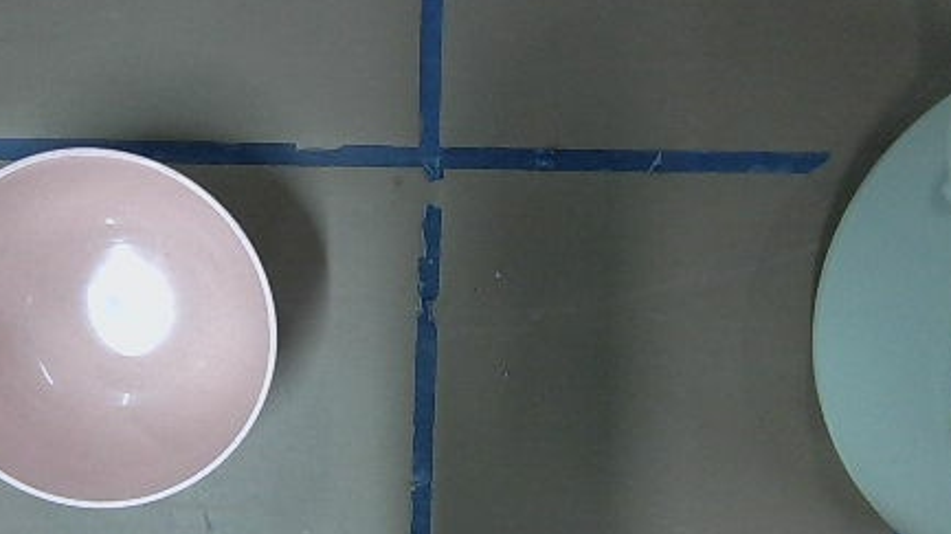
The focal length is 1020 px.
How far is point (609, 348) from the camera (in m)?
0.485
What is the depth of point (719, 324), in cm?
48.3
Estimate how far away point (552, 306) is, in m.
0.482
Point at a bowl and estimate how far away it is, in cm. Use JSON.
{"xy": [95, 328], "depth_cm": 47.8}
